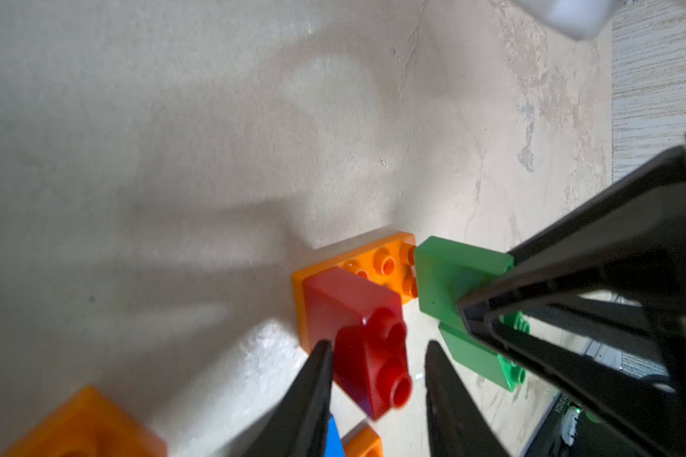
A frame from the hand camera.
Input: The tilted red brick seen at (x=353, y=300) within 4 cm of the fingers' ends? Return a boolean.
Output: true
